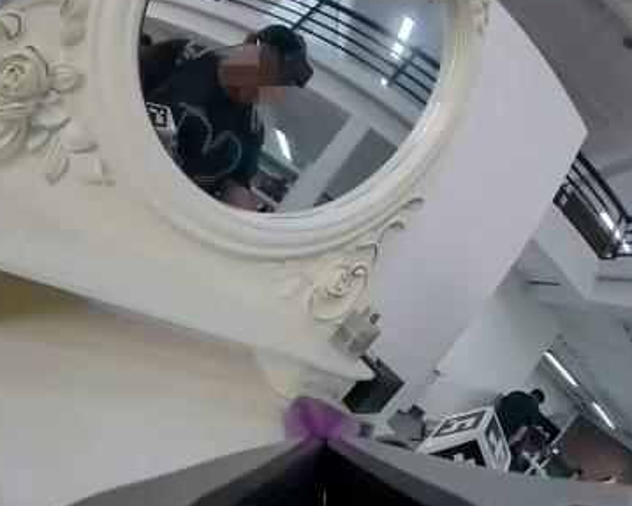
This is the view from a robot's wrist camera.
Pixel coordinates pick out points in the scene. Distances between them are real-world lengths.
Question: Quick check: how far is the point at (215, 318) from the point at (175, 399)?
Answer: approx. 9.9 centimetres

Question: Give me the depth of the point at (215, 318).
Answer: approx. 27.3 centimetres

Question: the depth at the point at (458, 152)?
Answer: approx. 50.2 centimetres

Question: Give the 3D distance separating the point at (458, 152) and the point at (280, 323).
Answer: approx. 47.8 centimetres

